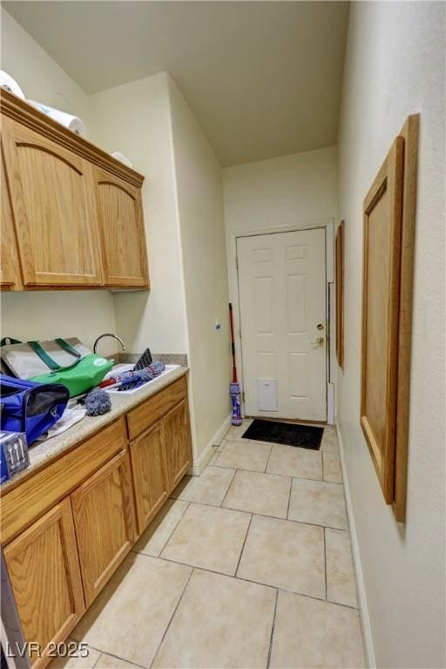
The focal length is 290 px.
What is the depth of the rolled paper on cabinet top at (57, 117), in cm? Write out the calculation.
Opposite edges: (29, 100), (84, 134)
Real size: about 33.7 cm
Apparent size = sqrt((84 - 29)^2 + (134 - 100)^2) = 65 px
Distance = focal length * real size / apparent size = 290 * 33.7 / 65 = 150.4 cm
